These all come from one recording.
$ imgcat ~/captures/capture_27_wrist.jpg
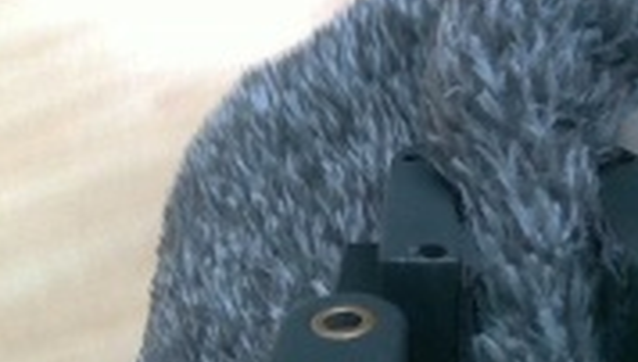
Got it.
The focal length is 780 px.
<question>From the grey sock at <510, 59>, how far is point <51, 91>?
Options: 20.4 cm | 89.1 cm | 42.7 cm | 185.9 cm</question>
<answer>20.4 cm</answer>
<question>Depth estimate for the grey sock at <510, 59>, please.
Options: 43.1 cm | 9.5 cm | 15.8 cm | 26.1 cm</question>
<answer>9.5 cm</answer>
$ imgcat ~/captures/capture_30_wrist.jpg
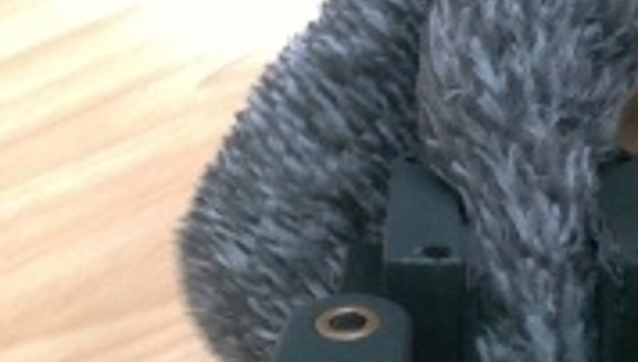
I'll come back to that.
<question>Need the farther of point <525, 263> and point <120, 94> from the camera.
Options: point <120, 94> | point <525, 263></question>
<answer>point <120, 94></answer>
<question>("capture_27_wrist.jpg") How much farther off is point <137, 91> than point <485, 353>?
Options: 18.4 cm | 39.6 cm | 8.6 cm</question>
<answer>18.4 cm</answer>
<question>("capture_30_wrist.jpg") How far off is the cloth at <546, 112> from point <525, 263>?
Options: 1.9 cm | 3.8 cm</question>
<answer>1.9 cm</answer>
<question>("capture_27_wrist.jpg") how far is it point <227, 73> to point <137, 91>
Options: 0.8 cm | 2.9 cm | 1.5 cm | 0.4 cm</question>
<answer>2.9 cm</answer>
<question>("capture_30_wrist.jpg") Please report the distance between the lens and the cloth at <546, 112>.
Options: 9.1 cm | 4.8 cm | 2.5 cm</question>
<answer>9.1 cm</answer>
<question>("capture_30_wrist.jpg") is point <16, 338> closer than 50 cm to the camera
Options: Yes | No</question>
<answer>Yes</answer>
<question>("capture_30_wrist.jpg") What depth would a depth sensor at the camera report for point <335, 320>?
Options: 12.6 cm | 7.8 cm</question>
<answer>7.8 cm</answer>
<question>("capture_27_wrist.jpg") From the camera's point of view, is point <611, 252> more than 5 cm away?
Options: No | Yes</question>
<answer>Yes</answer>
